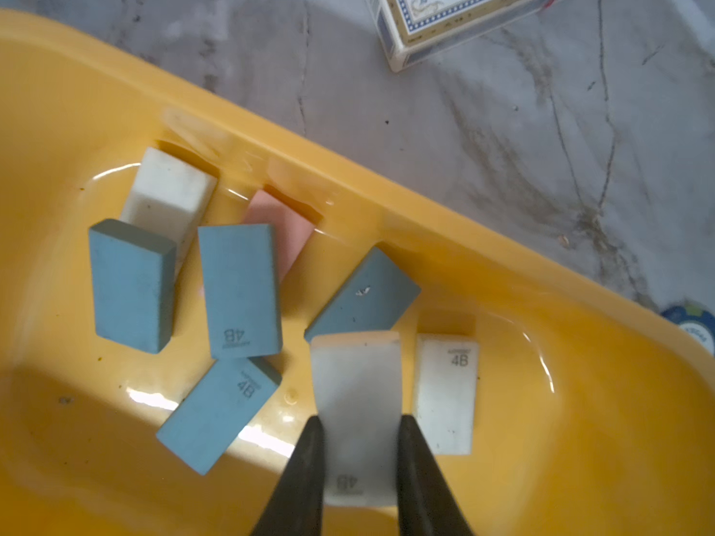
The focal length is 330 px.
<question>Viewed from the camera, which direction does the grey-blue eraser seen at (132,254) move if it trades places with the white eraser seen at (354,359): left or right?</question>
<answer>Right</answer>
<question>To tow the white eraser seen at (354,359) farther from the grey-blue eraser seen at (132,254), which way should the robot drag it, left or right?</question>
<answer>Right</answer>
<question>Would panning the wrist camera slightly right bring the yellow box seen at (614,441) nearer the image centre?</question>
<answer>Yes</answer>
